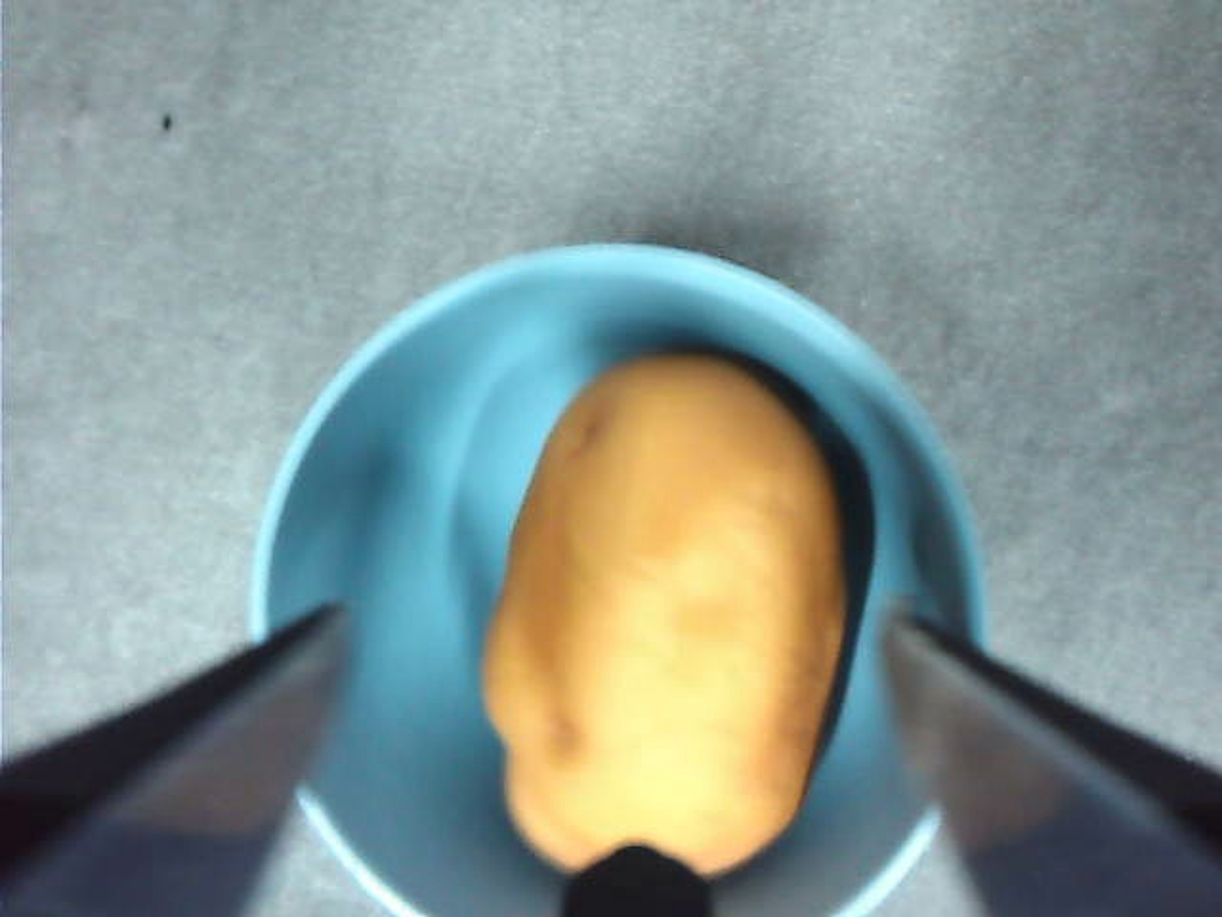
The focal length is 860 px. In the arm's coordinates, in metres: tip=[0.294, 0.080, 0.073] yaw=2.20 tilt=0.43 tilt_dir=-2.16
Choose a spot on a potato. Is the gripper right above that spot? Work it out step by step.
Potato: pixel (669, 612)
Where the gripper would land: (626, 620)
Gap right in the image ≈ 0.008 m
Gap up in the image ≈ 0.002 m
Image right, in the arm's axes = (cos(yaw), sin(yaw)) = (cos(2.20), sin(2.20)) = (-0.589, 0.808)
Image up, in the arm's axes = (-sin(yaw), cos(yaw)) = (-0.808, -0.589)
Move = gap right · image right + gap up · image up = 0.008 · (-0.589, 0.808) + 0.002 · (-0.808, -0.589) = (-0.006, 0.005) m
New position = tip + move = (0.294, 0.080) + (-0.006, 0.005) = (0.288, 0.085) m
Length of the move = √((-0.006)² + 0.005²) = 0.008 m
Lined up (within 0.02 m)? 0.008 < 0.02, so yes
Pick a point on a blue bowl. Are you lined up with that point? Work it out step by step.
Blue bowl: pixel (382, 574)
Where the gripper would land: (626, 620)
Gap right in the image ≈ -0.055 m
Gap up in the image ≈ 0.002 m
Image right, in the arm's axes = (cos(yaw), sin(yaw)) = (cos(2.20), sin(2.20)) = (-0.589, 0.808)
Image up, in the arm's axes = (-sin(yaw), cos(yaw)) = (-0.808, -0.589)
Move = gap right · image right + gap up · image up = -0.055 · (-0.589, 0.808) + 0.002 · (-0.808, -0.589) = (0.031, -0.046) m
New position = tip + move = (0.294, 0.080) + (0.031, -0.046) = (0.325, 0.034) m
Length of the move = √(0.031² + (-0.046)²) = 0.055 m
Lined up (within 0.02 m)? 0.055 ≥ 0.02, so no
